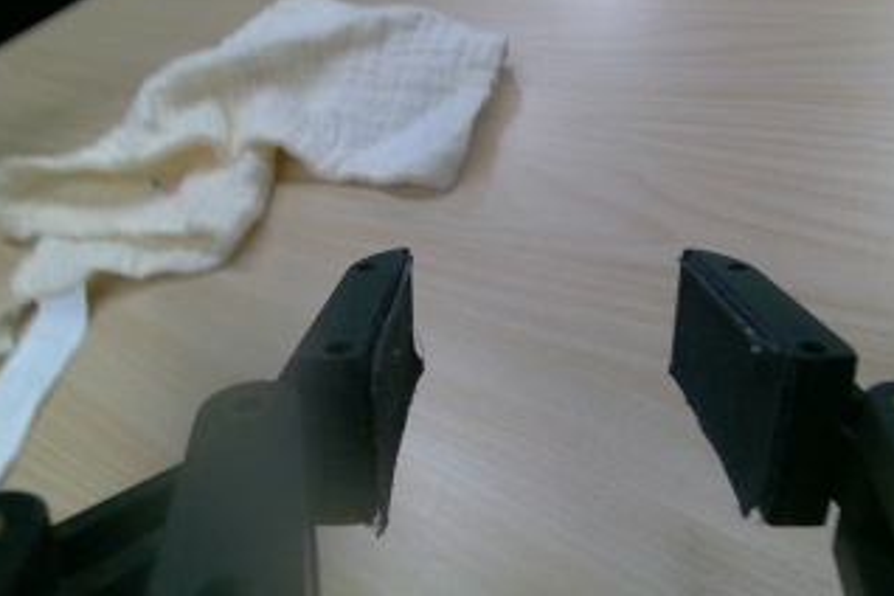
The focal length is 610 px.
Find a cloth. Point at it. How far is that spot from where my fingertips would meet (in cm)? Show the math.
Where the fingertips would meet: at (539, 293), depth ≈ 11.2 cm
Cloth: at (276, 119), depth ≈ 28.5 cm
Ahead = object depth - fingertip depth = 28.5 - 11.2 = 17.3 cm
Right of the fingertips ≈ -10.9 cm
Down from the fingertips ≈ -7.1 cm
Distance = √(ahead² + right² + down²) = √(17.3² + (-10.9)² + (-7.1)²) = 21.6 cm
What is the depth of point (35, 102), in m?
0.402
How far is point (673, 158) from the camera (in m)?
0.223
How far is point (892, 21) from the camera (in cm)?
25.2
